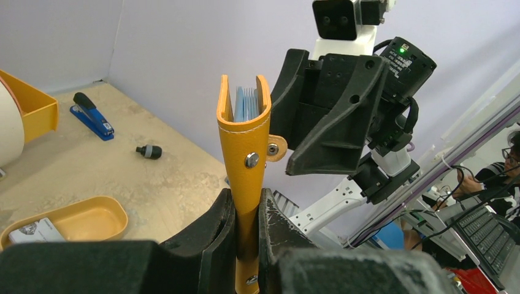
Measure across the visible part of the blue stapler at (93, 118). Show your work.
Physical size ≈ 15.0 cm
Edges: (73, 98), (112, 138)
Size in the image = √((112 − 73)² + (138 − 98)²) = 56 px
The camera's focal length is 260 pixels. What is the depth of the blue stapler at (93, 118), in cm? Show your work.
Distance = focal length × physical size / size in the image = 260 × 15.0 / 56 = 69.6 cm
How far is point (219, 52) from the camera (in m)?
0.782
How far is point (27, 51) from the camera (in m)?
0.650
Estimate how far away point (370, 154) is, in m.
0.588
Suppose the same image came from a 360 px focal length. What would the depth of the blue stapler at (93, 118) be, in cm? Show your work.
Distance = focal length × physical size / size in the image = 360 × 15.0 / 56 = 96.4 cm
